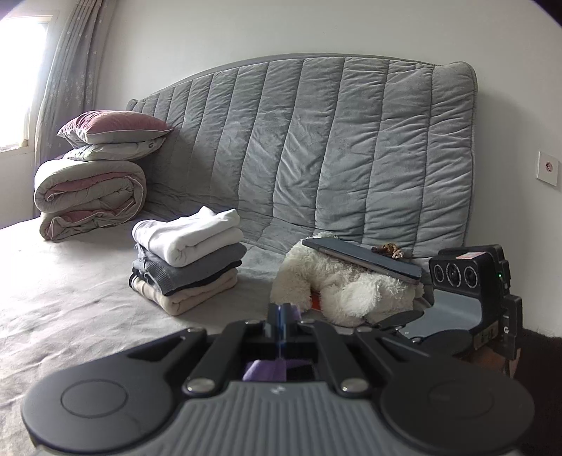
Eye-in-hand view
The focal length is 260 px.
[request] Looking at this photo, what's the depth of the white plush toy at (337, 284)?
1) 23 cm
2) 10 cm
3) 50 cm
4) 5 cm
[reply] 3) 50 cm
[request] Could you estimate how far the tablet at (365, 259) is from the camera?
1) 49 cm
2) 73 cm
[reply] 1) 49 cm
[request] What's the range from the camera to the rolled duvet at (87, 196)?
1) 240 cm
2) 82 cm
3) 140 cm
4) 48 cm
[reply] 2) 82 cm
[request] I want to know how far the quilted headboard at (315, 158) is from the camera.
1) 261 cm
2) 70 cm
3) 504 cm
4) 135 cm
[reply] 2) 70 cm
